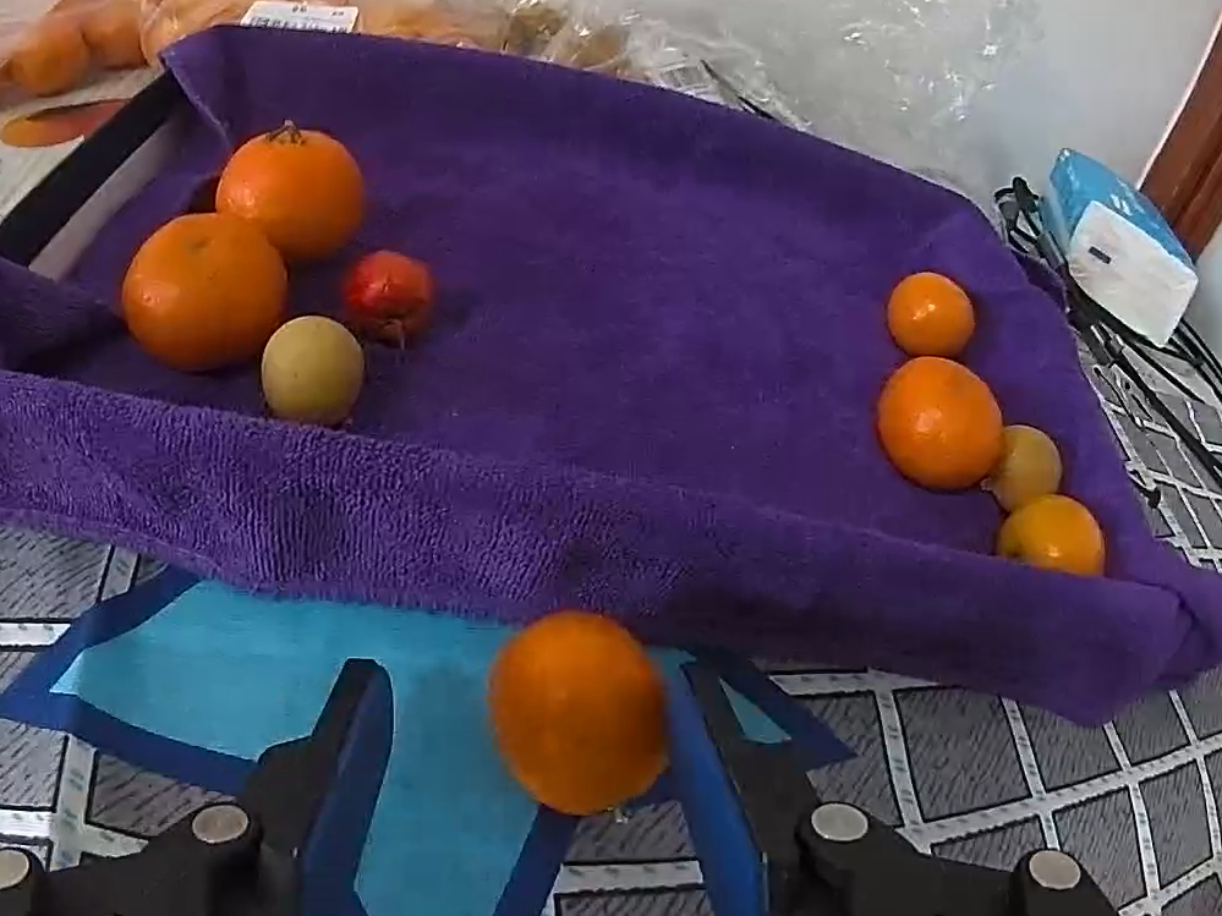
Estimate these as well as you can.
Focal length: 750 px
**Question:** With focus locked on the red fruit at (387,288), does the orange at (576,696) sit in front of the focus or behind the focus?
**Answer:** in front of the focus

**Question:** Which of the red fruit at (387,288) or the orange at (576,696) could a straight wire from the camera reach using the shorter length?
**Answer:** the orange

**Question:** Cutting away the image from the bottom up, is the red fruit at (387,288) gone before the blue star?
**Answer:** no

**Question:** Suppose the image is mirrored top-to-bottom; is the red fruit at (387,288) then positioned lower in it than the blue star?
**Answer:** yes

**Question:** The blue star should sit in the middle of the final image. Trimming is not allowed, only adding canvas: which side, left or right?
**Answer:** left

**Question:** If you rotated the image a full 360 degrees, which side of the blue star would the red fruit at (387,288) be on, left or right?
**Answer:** right

